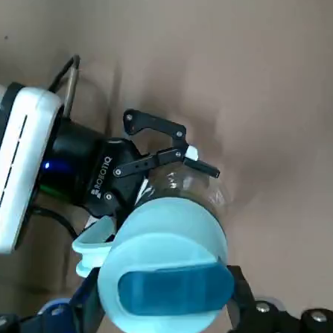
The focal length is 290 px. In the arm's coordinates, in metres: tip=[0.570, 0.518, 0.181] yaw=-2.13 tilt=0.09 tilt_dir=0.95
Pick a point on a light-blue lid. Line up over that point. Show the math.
Light-blue lid: pixel (167, 280)
Going straight down, the gripper lands at: (168, 275)
Offset right in the picture ≈ 0.004 m
Offset up in the picture ≈ 0.012 m
Picture right, in the arm's axes = (cos(yaw), sin(yaw)) = (cos(-2.13), sin(-2.13)) = (-0.531, -0.848)
Picture up, in the arm's axes = (-sin(yaw), cos(yaw)) = (0.848, -0.531)
Move = offset right × picture right + offset up × picture up = 0.004 × (-0.531, -0.848) + 0.012 × (0.848, -0.531) = (0.008, -0.010) m
Goal = tip + move = (0.570, 0.518) + (0.008, -0.010) = (0.578, 0.508) m
Distance to move = √(0.008² + (-0.010)²) = 0.013 m
Lined up already (within 0.02 m)? 0.013 < 0.02, so yes
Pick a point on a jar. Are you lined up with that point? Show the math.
Jar: pixel (194, 184)
Going straight down, the gripper lands at: (168, 275)
Offset right in the picture ≈ 0.009 m
Offset up in the picture ≈ 0.035 m
Picture right, in the arm's axes = (cos(yaw), sin(yaw)) = (cos(-2.13), sin(-2.13)) = (-0.531, -0.848)
Picture up, in the arm's axes = (-sin(yaw), cos(yaw)) = (0.848, -0.531)
Move = offset right × picture right + offset up × picture up = 0.009 × (-0.531, -0.848) + 0.035 × (0.848, -0.531) = (0.025, -0.026) m
Goal = tip + move = (0.570, 0.518) + (0.025, -0.026) = (0.595, 0.492) m
Distance to move = √(0.025² + (-0.026)²) = 0.036 m
Lined up (within 0.02 m)? 0.036 ≥ 0.02, so no
